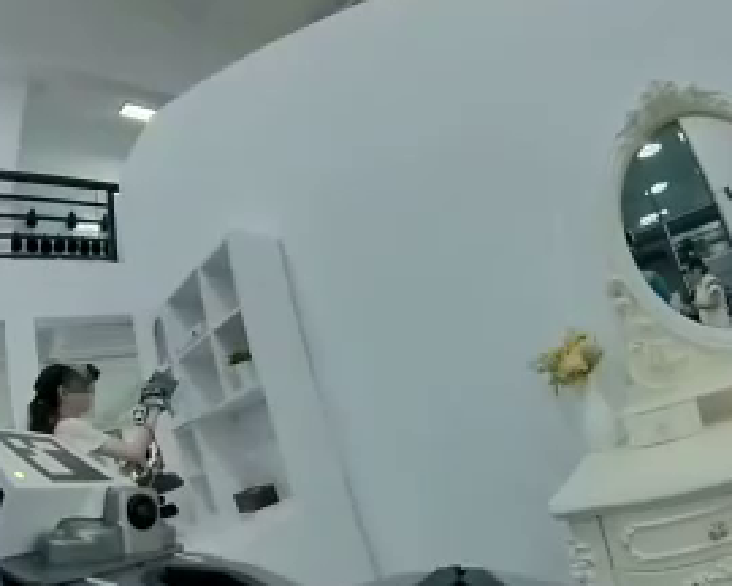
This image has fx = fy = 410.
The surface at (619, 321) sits 0.9 metres from the camera.
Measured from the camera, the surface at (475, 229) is 1.2 metres away.
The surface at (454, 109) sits 1.3 metres from the camera.
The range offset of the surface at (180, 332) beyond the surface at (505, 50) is 0.9 metres.
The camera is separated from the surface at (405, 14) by 1.5 metres.
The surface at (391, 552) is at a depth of 1.4 metres.
